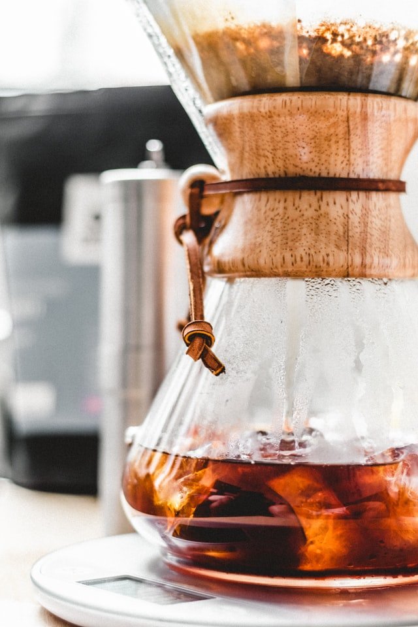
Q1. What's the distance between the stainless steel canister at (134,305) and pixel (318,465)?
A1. Approx. 0.21 m

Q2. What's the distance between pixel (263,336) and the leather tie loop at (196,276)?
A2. Approx. 0.03 m

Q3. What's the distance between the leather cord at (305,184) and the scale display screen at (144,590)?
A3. Approx. 0.15 m

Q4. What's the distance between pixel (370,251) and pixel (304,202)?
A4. Approx. 0.03 m

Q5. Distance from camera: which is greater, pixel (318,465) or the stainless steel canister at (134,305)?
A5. The stainless steel canister at (134,305)

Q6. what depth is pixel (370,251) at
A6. Approx. 0.45 m

